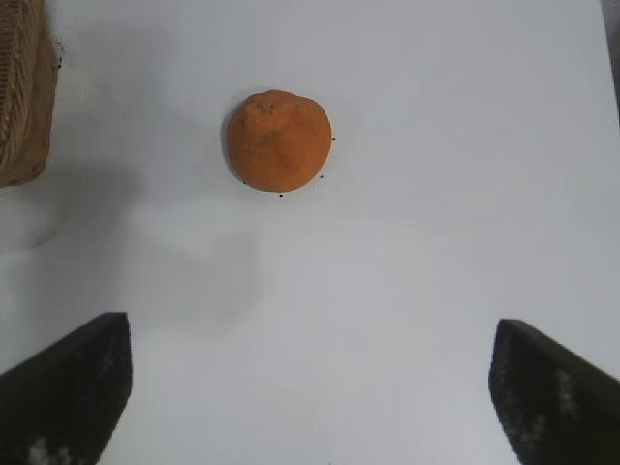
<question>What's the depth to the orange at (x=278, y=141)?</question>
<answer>379 millimetres</answer>
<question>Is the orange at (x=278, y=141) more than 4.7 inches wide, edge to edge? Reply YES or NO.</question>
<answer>NO</answer>
